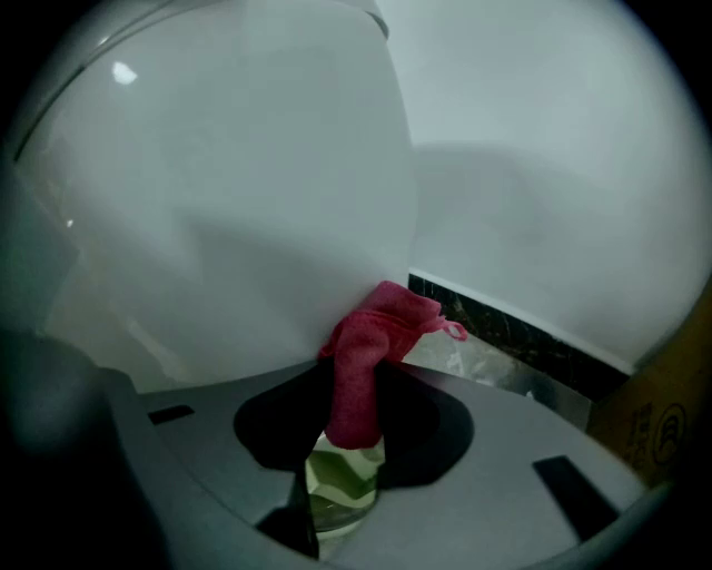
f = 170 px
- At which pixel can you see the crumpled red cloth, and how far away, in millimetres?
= (374, 334), 98 mm
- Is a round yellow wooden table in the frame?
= no
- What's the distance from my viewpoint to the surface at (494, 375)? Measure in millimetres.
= 219
